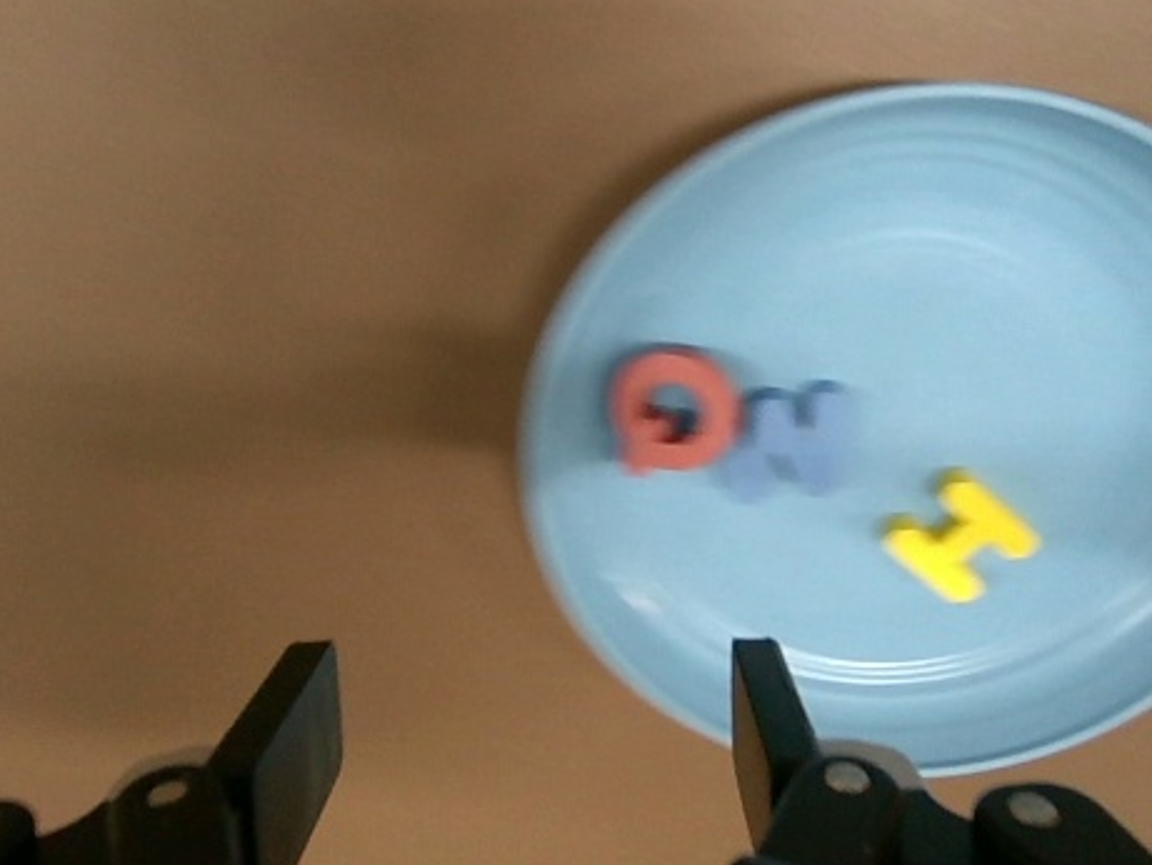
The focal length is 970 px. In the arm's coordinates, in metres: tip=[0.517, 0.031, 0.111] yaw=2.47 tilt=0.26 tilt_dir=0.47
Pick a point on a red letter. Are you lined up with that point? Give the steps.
Red letter: at (650, 441)
Where the gripper would land: (594, 415)
Offset right in the image: about 0.015 m
Offset up in the image: about -0.006 m
Image right, in the arm's axes = (cos(yaw), sin(yaw)) = (cos(2.47), sin(2.47)) = (-0.783, 0.622)
Image up, in the arm's axes = (-sin(yaw), cos(yaw)) = (-0.622, -0.783)
Move = offset right * image right + offset up * image up = 0.015 * (-0.783, 0.622) + (-0.006) * (-0.622, -0.783) = (-0.008, 0.014) m
Target = tip + move = (0.517, 0.031) + (-0.008, 0.014) = (0.509, 0.045) m
Distance to move = sqrt((-0.008)^2 + 0.014^2) = 0.016 m
Lined up (within 0.02 m)? 0.016 < 0.02, so yes
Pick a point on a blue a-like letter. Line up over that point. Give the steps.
Blue a-like letter: at (795, 436)
Where the gripper would land: (594, 415)
Offset right in the image: about 0.054 m
Offset up in the image: about -0.005 m
Image right, in the arm's axes = (cos(yaw), sin(yaw)) = (cos(2.47), sin(2.47)) = (-0.783, 0.622)
Image up, in the arm's axes = (-sin(yaw), cos(yaw)) = (-0.622, -0.783)
Move = offset right * image right + offset up * image up = 0.054 * (-0.783, 0.622) + (-0.005) * (-0.622, -0.783) = (-0.039, 0.038) m
Target = tip + move = (0.517, 0.031) + (-0.039, 0.038) = (0.478, 0.069) m
Distance to move = sqrt((-0.039)^2 + 0.038^2) = 0.054 m
Lined up before the move (within 0.02 m)? 0.054 >= 0.02, so no
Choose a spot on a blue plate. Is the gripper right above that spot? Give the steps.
Blue plate: at (1050, 306)
Where the gripper would land: (594, 415)
Offset right in the image: about 0.117 m
Offset up in the image: about 0.031 m
Image right, in the arm's axes = (cos(yaw), sin(yaw)) = (cos(2.47), sin(2.47)) = (-0.783, 0.622)
Image up, in the arm's axes = (-sin(yaw), cos(yaw)) = (-0.622, -0.783)
Move = offset right * image right + offset up * image up = 0.117 * (-0.783, 0.622) + 0.031 * (-0.622, -0.783) = (-0.111, 0.049) m
Target = tip + move = (0.517, 0.031) + (-0.111, 0.049) = (0.406, 0.080) m
Distance to move = sqrt((-0.111)^2 + 0.049^2) = 0.121 m
Lined up (within 0.02 m)? 0.121 >= 0.02, so no
